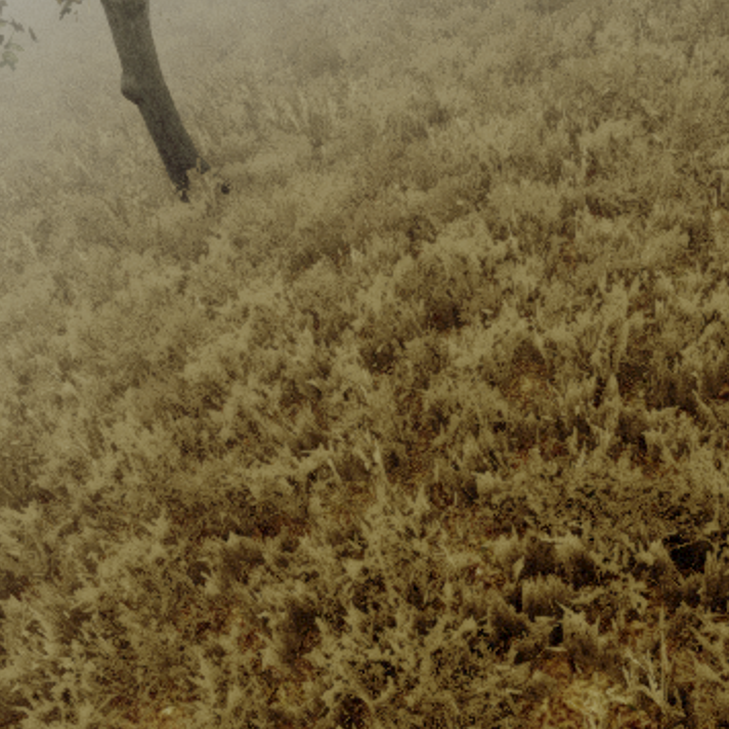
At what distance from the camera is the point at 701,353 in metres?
3.61

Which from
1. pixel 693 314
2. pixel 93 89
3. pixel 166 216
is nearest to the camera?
pixel 693 314

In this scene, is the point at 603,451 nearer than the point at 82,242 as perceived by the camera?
Yes

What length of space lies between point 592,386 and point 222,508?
2.26 metres

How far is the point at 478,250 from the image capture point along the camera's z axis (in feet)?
15.6

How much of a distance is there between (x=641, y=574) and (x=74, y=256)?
22.1 ft

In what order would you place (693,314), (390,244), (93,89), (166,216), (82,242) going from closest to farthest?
(693,314) < (390,244) < (166,216) < (82,242) < (93,89)

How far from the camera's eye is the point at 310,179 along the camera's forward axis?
6.55m

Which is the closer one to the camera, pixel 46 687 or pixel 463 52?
pixel 46 687

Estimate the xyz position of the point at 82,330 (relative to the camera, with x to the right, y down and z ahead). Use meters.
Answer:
(-2.45, -0.26, 5.74)

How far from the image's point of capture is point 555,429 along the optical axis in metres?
3.86

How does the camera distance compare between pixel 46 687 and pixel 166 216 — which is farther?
pixel 166 216

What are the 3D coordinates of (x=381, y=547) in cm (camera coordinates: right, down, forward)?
(8, 88, 301)

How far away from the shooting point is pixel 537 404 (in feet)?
12.4

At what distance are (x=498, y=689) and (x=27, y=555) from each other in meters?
3.10

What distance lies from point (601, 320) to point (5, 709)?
4.05 metres

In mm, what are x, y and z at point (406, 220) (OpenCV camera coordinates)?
(376, -1257, 6123)

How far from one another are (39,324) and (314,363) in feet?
9.75

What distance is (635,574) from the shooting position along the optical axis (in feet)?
10.3

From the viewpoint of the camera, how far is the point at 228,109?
30.3 feet

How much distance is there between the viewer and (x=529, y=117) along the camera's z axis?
6500mm

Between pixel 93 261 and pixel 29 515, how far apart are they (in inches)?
132

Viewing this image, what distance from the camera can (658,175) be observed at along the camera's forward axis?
499 cm
